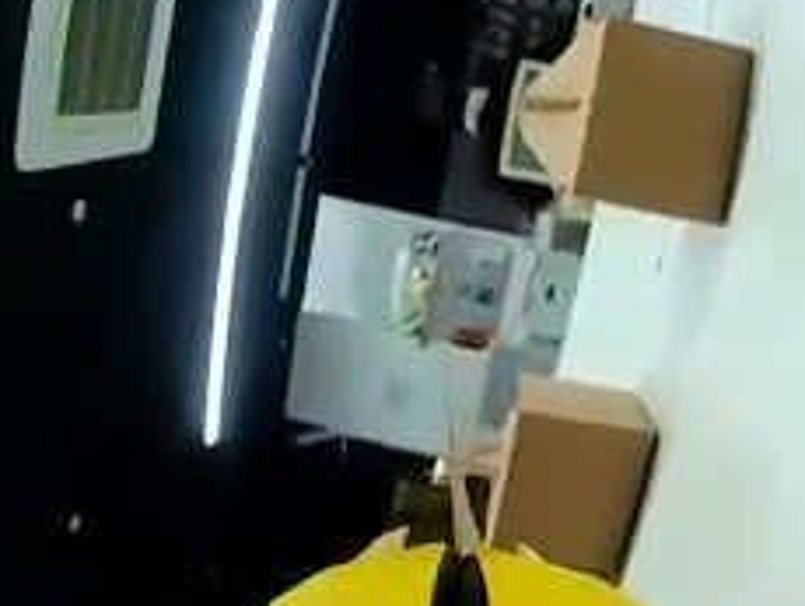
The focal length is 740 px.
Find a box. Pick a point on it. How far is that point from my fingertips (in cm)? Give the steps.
Where the fingertips would meet: at (517, 506), depth ≈ 12.8 cm
Box: at (635, 120), depth ≈ 37.1 cm
Ahead = object depth - fingertip depth = 37.1 - 12.8 = 24.3 cm
Right of the fingertips ≈ 8.1 cm
Down from the fingertips ≈ -9.9 cm
Total distance = sqrt(ahead^2 + right^2 + down^2) = sqrt(24.3^2 + 8.1^2 + (-9.9)^2) = 27.5 cm
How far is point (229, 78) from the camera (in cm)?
367.8
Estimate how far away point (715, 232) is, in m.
0.384
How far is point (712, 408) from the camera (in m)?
0.318
